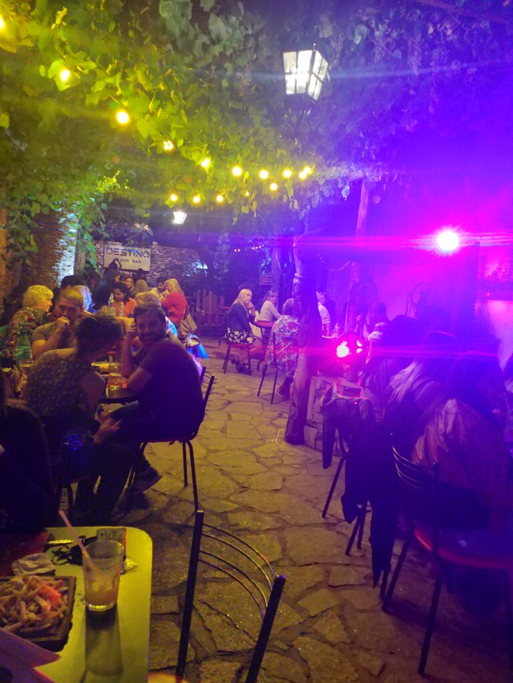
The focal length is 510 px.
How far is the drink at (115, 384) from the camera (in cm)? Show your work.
Edges: (113, 373), (113, 392)
Real size ≈ 11.6 cm
Size in the image = 392 - 373 = 19 px
Depth = focal length · real size / size in the image = 510 · 11.6 / 19 = 311.4 cm
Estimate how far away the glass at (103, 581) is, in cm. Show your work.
Edges: (103, 540), (103, 612)
Real size ≈ 15.3 cm
Size in the image = 612 - 540 = 72 px
Depth = focal length · real size / size in the image = 510 · 15.3 / 72 = 108.4 cm
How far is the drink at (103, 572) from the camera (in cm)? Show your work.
Edges: (103, 540), (103, 612)
Real size ≈ 15.3 cm
Size in the image = 612 - 540 = 72 px
Depth = focal length · real size / size in the image = 510 · 15.3 / 72 = 108.4 cm
